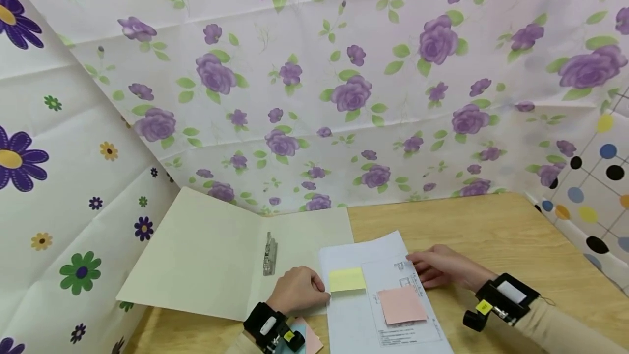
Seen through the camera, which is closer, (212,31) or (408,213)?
(212,31)

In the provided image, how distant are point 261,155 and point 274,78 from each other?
0.217 metres

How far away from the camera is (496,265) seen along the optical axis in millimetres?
535

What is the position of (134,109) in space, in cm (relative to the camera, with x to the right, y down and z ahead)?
(-37.2, -15.6, 49.4)

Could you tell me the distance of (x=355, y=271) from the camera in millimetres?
567

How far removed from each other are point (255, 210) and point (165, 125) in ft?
1.164

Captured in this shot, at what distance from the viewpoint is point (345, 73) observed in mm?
490

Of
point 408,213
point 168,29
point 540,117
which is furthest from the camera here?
point 408,213

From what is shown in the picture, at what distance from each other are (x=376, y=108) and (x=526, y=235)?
50.5 centimetres

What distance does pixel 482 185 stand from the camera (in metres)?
0.692

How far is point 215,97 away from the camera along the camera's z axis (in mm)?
540

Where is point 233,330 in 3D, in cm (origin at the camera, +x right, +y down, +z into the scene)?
(-17.2, 35.2, 50.3)

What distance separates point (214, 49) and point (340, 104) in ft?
0.922

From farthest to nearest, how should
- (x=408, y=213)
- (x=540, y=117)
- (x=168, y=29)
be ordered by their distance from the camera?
(x=408, y=213), (x=540, y=117), (x=168, y=29)

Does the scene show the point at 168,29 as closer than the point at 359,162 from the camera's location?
Yes

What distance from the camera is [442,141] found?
59.8cm

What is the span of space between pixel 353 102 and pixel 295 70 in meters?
0.143

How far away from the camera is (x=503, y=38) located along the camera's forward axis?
46.0cm

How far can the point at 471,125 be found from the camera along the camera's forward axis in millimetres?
582

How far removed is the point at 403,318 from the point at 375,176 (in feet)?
1.211

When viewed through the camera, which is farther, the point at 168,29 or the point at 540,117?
the point at 540,117

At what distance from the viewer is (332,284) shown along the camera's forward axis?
548 millimetres

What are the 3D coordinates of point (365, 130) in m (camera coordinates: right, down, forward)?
(0.117, -0.125, 0.576)
